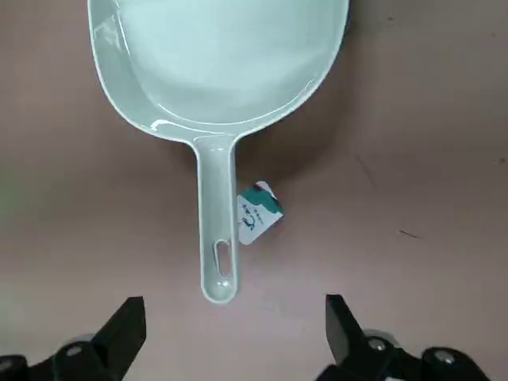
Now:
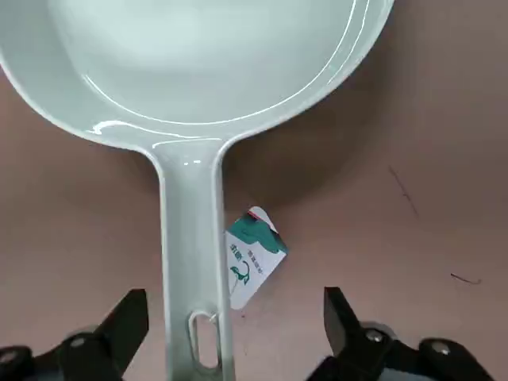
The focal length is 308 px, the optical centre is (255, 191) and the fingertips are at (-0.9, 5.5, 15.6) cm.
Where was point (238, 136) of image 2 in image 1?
[243, 133]
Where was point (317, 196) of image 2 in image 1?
[305, 173]
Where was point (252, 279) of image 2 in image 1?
[256, 227]
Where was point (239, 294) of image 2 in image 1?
[246, 234]
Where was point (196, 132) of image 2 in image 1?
[219, 129]
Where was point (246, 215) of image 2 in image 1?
[254, 186]
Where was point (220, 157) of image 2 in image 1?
[233, 147]
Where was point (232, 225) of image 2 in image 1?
[244, 193]
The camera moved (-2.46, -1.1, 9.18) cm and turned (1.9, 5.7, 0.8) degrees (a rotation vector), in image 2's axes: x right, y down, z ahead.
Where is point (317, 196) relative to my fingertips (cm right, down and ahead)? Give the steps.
In image 1: (305, 173)
Lens distortion: small
With the camera's turn undone = (305, 173) rotated by (-1.9, -5.7, -0.8) degrees = (274, 183)
Shift in x = 274 − 317 = -43 px
Pixels from centre = 274 − 255 = 19 px
Depth = (focal length × move right − pixels from centre × move ahead) ÷ shift = (308 × (-2.46) − 19 × 9.18) ÷ (-43) = (-757.68 − 174.42) ÷ (-43) = -932.1 ÷ (-43) = 21.7 cm
Right of the camera = (x − centre x) × depth ÷ focal length = (317 − 255) × 21.7 ÷ 308 = 4.4 cm
Down from the camera = (y − centre y) × depth ÷ focal length = (196 − 191) × 21.7 ÷ 308 = 0.4 cm
From the fingertips = (right, down, depth) − fingertips = (4.4, 0.4, 21.7) − (-0.9, 5.5, 15.6) = (5.3, -5.1, 6.1) cm
Between the fingers? no
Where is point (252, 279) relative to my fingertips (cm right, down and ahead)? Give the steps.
In image 1: (256, 227)
Lens distortion: small
With the camera's turn undone = (256, 227) rotated by (-1.9, -5.7, -0.8) degrees = (226, 238)
Shift in y = 238 − 279 = -41 px
Pixels from centre = 238 − 191 = 47 px
Depth = (focal length × move down − pixels from centre × move ahead) ÷ shift = (308 × (-1.1) − 47 × 9.18) ÷ (-41) = (-338.8 − 431.46) ÷ (-41) = -770.26 ÷ (-41) = 18.8 cm
Right of the camera = (x − centre x) × depth ÷ focal length = (252 − 255) × 18.8 ÷ 308 = -0.2 cm
Down from the camera = (y − centre y) × depth ÷ focal length = (279 − 191) × 18.8 ÷ 308 = 5.4 cm
From the fingertips = (right, down, depth) − fingertips = (-0.2, 5.4, 18.8) − (-0.9, 5.5, 15.6) = (0.7, -0.1, 3.2) cm
Between the fingers? no
